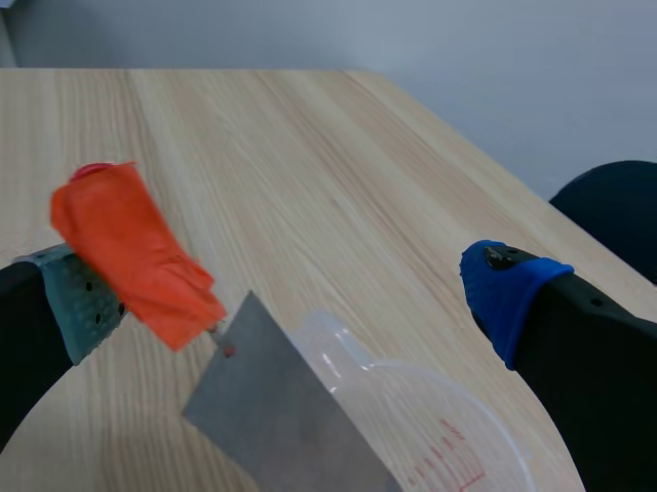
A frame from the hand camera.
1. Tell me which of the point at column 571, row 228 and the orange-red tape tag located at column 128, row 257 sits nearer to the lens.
Closer: the orange-red tape tag located at column 128, row 257
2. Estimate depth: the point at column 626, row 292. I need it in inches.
It's 14.7 in away.
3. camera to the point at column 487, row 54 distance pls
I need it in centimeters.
Roughly 62.9 cm from the viewpoint.
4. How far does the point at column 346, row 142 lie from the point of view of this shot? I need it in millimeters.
476 mm.
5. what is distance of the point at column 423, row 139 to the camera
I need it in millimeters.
About 522 mm from the camera.
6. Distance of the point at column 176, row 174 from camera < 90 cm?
Yes
